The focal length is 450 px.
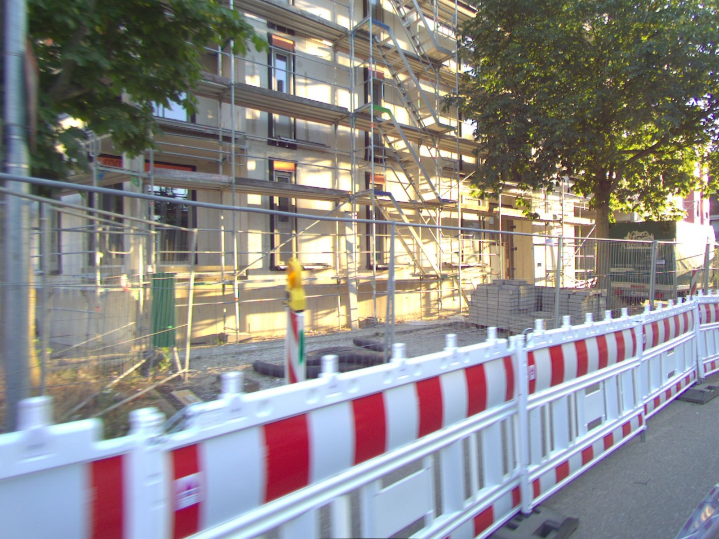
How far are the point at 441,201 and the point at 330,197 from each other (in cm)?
336

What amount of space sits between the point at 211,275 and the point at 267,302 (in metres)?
1.57

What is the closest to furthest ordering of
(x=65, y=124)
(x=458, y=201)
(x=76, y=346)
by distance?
(x=65, y=124) < (x=76, y=346) < (x=458, y=201)

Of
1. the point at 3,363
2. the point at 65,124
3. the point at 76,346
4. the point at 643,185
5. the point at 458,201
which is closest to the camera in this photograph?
the point at 65,124

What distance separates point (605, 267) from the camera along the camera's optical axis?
40.1 ft

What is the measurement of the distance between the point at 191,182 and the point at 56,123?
4.76 metres

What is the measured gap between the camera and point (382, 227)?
1335 centimetres

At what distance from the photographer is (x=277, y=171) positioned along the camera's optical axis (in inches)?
443

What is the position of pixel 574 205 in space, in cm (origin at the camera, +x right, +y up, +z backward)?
(986, 285, -2009)

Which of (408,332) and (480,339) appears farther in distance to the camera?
(408,332)

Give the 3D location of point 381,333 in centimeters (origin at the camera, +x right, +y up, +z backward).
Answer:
(47, -132, -951)

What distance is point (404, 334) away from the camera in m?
9.59

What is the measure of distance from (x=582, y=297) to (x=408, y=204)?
5573 millimetres

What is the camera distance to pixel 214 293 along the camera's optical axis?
10285 mm

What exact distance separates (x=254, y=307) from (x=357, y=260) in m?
2.76

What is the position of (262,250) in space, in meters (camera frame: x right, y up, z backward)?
(-2.11, 0.40, -9.77)

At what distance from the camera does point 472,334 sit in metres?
9.48

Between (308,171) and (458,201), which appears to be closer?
(308,171)

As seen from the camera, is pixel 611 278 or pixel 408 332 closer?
pixel 408 332

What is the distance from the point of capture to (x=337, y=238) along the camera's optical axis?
38.7 ft

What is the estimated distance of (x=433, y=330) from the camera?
1006cm

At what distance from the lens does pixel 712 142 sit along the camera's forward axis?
1229cm

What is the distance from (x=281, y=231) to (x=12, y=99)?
8.11 m
